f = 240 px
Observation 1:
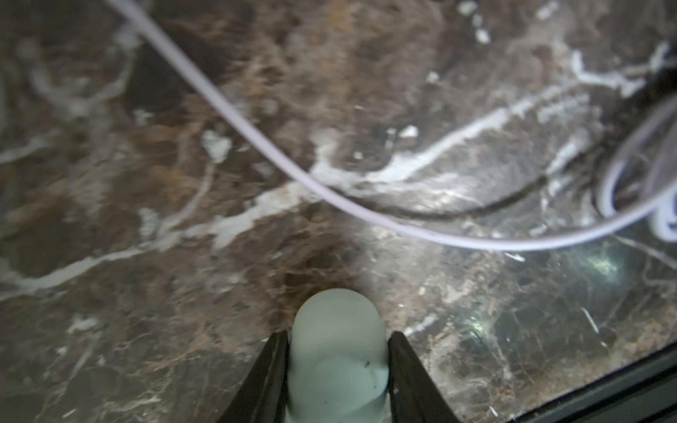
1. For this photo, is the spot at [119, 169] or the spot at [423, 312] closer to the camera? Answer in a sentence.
Of the spot at [119, 169] and the spot at [423, 312], the one in front from the camera's view is the spot at [119, 169].
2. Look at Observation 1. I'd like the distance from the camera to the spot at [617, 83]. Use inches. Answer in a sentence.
The camera is separated from the spot at [617, 83] by 4 in.
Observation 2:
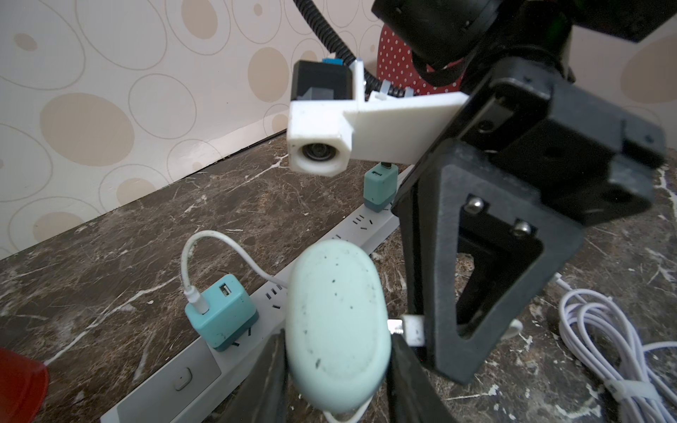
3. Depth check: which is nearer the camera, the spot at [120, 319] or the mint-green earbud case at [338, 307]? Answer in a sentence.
In the depth comparison of the spot at [120, 319] and the mint-green earbud case at [338, 307], the closer one is the mint-green earbud case at [338, 307].
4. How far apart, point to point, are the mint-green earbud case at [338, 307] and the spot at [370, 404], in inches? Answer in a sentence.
The actual distance between the mint-green earbud case at [338, 307] and the spot at [370, 404] is close to 6 in.
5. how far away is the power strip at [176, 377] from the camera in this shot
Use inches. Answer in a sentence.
Relative to the camera, the power strip at [176, 377] sits at a depth of 7 in.
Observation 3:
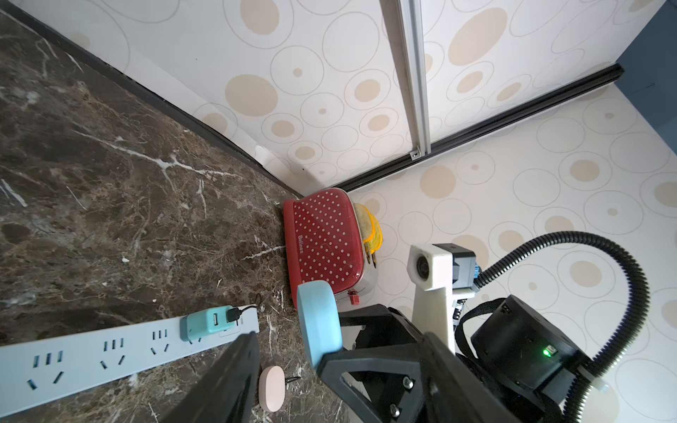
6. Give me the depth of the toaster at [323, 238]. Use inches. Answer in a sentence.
The toaster at [323, 238] has a depth from the camera of 22 in.
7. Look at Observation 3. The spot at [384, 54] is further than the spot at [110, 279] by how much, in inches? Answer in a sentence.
The extra depth of the spot at [384, 54] over the spot at [110, 279] is 8 in.
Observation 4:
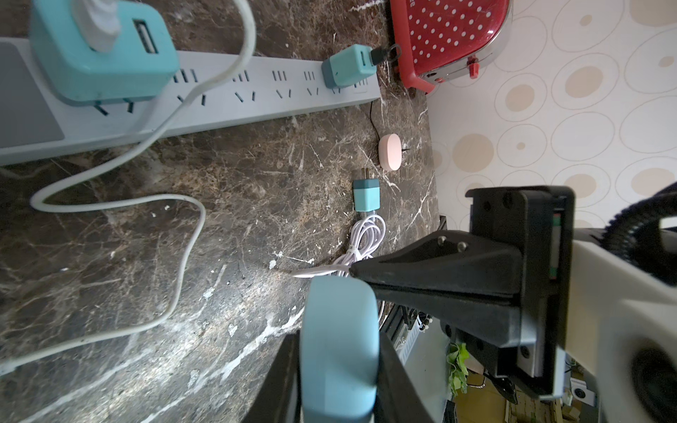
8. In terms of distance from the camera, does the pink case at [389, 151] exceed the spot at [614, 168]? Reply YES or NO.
NO.
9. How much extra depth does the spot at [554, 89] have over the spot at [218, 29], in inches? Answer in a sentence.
The range offset of the spot at [554, 89] beyond the spot at [218, 29] is 14 in.
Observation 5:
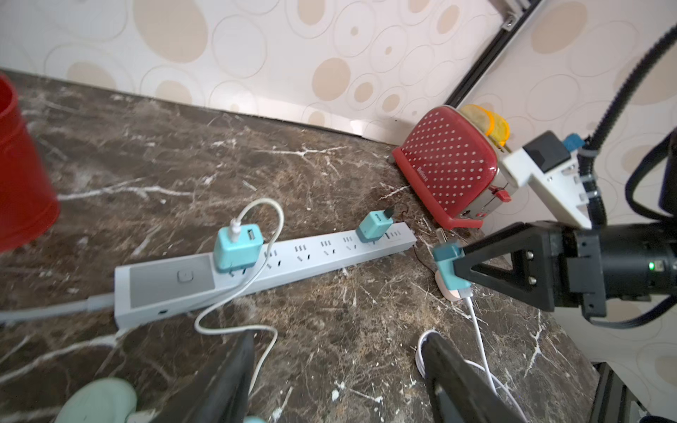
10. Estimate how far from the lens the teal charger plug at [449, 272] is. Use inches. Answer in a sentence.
Relative to the camera, the teal charger plug at [449, 272] sits at a depth of 10 in.
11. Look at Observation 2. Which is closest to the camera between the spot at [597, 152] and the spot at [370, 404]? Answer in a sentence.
Of the spot at [597, 152] and the spot at [370, 404], the one in front from the camera's view is the spot at [597, 152].
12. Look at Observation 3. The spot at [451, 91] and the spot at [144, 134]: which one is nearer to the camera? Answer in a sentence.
Depth-wise, of the spot at [451, 91] and the spot at [144, 134], the nearer is the spot at [144, 134].
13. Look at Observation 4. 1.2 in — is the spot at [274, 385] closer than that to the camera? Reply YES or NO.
NO.
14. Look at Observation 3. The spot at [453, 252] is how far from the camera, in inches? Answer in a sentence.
The camera is separated from the spot at [453, 252] by 7 in.
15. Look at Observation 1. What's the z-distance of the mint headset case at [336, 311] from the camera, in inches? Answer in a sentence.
Looking through the camera, the mint headset case at [336, 311] is about 4 in away.
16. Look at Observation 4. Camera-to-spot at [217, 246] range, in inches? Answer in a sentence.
Measured from the camera, the spot at [217, 246] is 8 in away.
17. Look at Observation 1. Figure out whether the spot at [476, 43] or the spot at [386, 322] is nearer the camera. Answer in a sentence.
In the comparison between the spot at [386, 322] and the spot at [476, 43], the closer to the camera is the spot at [476, 43].
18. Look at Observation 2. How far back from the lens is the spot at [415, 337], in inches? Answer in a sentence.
The spot at [415, 337] has a depth from the camera of 4 in.
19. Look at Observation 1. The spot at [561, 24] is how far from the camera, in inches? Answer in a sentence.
The spot at [561, 24] appears at a camera distance of 3 in.
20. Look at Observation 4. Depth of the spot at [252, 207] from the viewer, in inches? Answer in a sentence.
Looking through the camera, the spot at [252, 207] is about 9 in away.
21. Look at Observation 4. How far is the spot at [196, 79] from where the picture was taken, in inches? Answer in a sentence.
The spot at [196, 79] appears at a camera distance of 6 in.
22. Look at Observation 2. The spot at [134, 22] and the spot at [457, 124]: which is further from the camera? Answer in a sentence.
Out of the spot at [134, 22] and the spot at [457, 124], the one further from the camera is the spot at [134, 22].
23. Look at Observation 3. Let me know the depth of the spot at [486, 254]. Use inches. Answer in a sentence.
The picture puts the spot at [486, 254] at a depth of 26 in.
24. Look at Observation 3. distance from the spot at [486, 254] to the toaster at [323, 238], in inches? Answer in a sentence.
The distance from the spot at [486, 254] to the toaster at [323, 238] is 18 in.
